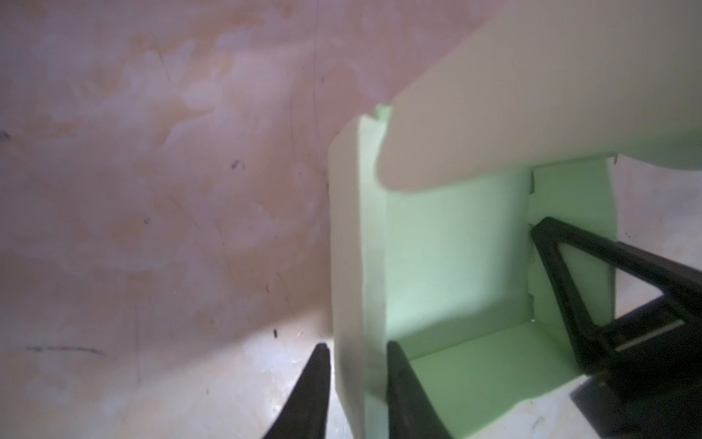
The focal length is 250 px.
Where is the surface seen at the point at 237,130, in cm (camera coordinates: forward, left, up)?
(11.4, 5.5, 3.7)

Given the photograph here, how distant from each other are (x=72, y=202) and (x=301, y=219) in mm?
88

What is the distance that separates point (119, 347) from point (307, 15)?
0.16 metres

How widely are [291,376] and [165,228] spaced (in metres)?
0.09

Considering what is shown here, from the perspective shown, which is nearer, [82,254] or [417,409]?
[417,409]

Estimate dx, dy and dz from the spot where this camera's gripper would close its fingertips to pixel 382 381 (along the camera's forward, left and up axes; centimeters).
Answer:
(-1.3, -0.9, 0.0)

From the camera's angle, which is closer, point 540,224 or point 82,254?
point 82,254

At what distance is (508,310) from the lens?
0.16 meters

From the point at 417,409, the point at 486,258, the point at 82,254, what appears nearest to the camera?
the point at 417,409

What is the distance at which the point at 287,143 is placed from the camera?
0.397 feet

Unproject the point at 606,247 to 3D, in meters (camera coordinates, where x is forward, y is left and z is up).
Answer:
(0.131, -0.132, -0.015)

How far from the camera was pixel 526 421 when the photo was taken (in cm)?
17.7

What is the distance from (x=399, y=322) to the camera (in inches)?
5.26

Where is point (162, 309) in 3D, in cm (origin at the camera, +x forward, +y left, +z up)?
(10.6, 8.3, -3.7)

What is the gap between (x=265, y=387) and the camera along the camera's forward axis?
0.12m

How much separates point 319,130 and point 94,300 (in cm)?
11.5

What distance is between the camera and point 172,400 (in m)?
0.11

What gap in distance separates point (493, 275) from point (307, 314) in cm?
11.4

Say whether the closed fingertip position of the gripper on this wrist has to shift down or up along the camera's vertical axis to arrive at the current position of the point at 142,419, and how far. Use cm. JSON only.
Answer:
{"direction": "down", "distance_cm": 3.0}

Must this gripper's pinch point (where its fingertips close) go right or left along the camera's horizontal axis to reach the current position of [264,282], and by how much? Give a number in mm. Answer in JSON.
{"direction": "left", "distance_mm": 43}

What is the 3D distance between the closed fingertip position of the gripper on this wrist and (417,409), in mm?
35

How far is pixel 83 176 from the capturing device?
9.7 centimetres

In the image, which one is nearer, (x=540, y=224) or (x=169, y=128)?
(x=169, y=128)

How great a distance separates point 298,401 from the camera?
66mm

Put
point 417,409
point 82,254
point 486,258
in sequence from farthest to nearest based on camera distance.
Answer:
point 486,258 → point 82,254 → point 417,409

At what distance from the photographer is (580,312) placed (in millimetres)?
136

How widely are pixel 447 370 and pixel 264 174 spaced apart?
13.4 centimetres
